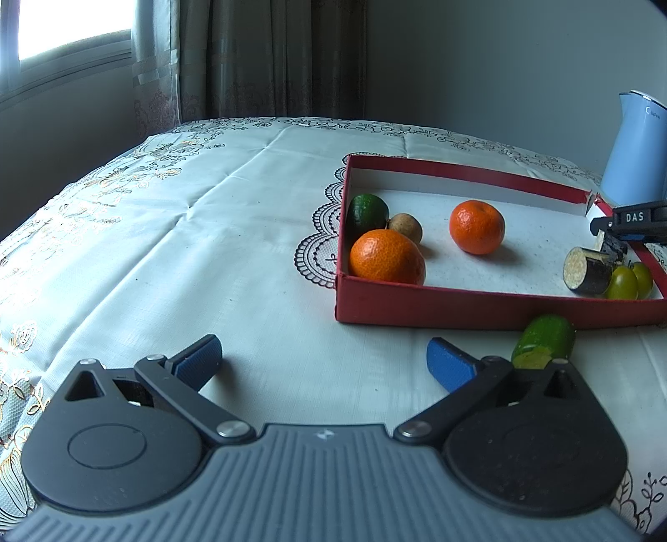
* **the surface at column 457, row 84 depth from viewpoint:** 95.1 centimetres
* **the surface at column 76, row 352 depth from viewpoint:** 13.3 centimetres
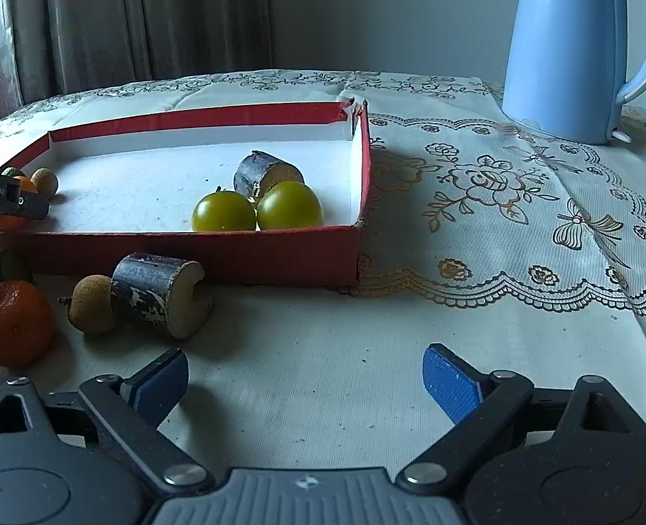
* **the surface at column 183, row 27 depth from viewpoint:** 93.9 centimetres
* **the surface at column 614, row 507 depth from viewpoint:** 4.1 centimetres
